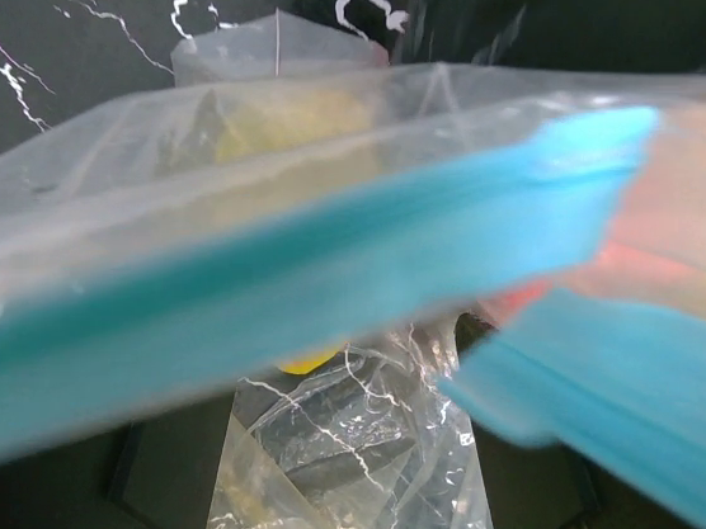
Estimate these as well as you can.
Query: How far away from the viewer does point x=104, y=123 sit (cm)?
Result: About 18.2 cm from the camera.
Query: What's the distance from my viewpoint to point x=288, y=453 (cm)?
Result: About 20.1 cm.
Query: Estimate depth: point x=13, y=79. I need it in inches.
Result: I'd estimate 7.0 in.
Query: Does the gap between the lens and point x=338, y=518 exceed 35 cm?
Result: no
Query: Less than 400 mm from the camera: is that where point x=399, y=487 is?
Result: yes
